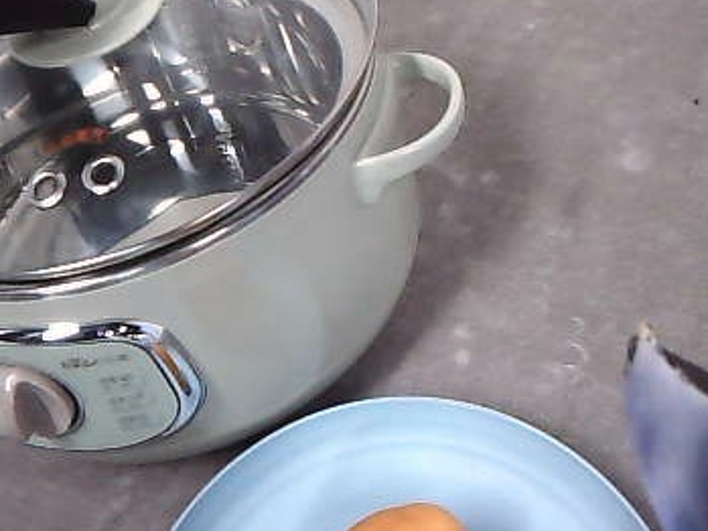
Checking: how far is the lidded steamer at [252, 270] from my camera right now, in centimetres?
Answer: 34.1
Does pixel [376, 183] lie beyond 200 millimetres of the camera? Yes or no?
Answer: yes
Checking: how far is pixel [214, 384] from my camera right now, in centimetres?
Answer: 36.6
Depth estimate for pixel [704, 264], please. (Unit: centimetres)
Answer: 44.3
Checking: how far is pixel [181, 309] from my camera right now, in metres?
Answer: 0.336
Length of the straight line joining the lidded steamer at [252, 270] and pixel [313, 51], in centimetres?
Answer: 13.0
